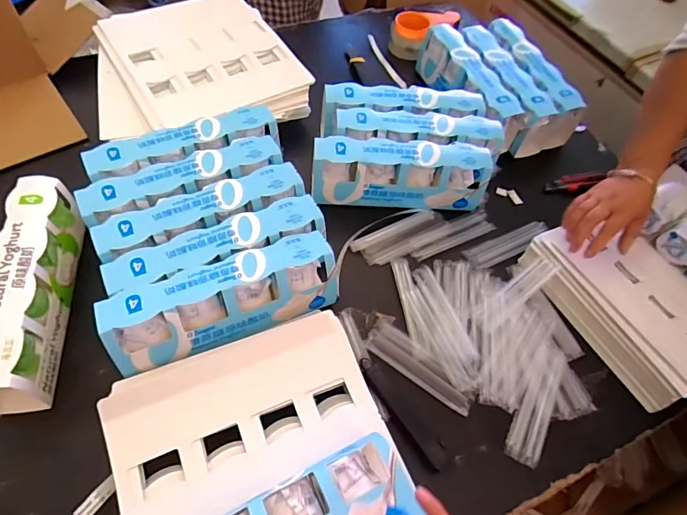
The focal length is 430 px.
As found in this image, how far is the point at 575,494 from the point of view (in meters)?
0.60

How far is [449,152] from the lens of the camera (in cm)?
64.2

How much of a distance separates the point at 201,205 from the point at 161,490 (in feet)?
1.07

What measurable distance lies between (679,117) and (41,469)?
921mm

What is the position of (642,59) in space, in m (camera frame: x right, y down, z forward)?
(0.712, -0.471, 1.019)

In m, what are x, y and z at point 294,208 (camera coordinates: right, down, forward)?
(-0.064, -0.064, 0.565)

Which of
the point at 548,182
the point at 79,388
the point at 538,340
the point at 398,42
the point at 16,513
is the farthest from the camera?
the point at 398,42

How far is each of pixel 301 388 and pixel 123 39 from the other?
2.172 ft

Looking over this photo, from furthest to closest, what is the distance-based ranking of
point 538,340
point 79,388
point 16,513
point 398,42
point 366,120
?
point 398,42
point 366,120
point 538,340
point 79,388
point 16,513

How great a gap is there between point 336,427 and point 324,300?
164 mm

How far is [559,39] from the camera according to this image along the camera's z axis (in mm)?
1173

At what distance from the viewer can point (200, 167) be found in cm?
58.5

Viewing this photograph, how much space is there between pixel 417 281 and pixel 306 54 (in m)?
0.58

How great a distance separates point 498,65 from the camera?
77.8 cm

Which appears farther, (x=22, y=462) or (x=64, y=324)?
(x=64, y=324)

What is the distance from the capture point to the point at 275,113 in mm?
713

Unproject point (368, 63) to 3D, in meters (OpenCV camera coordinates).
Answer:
(0.053, -0.403, 0.889)

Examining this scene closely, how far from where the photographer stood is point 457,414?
53.3 cm

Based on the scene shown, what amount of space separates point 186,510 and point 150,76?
24.92 inches

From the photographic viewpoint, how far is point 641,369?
556 mm

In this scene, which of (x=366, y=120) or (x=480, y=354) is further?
(x=366, y=120)

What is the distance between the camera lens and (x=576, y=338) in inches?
24.12

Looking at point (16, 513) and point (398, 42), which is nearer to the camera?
point (16, 513)
